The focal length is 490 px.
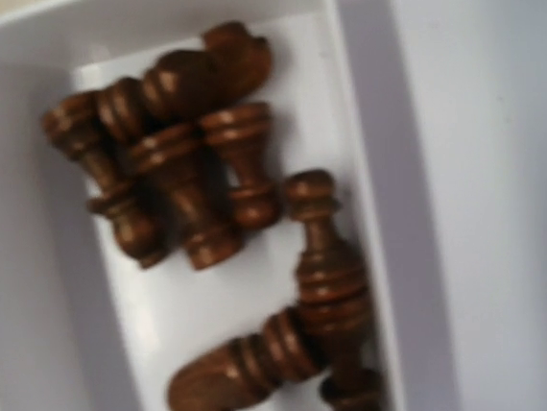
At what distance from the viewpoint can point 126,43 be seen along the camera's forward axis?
111 millimetres

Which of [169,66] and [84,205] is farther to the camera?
[84,205]

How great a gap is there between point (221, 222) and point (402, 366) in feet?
0.187

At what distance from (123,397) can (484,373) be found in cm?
9.4

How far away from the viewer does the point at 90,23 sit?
0.319 ft

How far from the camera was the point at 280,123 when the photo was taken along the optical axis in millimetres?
114

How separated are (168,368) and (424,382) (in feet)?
0.213

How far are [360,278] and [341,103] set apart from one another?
3.9 centimetres

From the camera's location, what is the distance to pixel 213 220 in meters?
0.106

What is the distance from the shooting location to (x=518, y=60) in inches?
4.24

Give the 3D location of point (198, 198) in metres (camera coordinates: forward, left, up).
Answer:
(0.106, 0.016, 0.002)

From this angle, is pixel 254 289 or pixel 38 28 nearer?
pixel 38 28

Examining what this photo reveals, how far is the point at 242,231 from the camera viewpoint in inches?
4.50

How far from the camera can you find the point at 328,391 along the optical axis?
10.8cm

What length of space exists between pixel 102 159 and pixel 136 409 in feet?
0.220

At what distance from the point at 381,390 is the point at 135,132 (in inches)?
3.19

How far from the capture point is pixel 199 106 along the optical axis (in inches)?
4.06

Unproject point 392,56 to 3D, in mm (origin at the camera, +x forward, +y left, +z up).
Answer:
(111, -28, 35)

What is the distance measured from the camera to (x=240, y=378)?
0.103m

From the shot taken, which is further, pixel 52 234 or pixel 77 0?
pixel 52 234

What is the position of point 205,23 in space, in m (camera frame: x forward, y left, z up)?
(0.108, 0.016, 0.042)
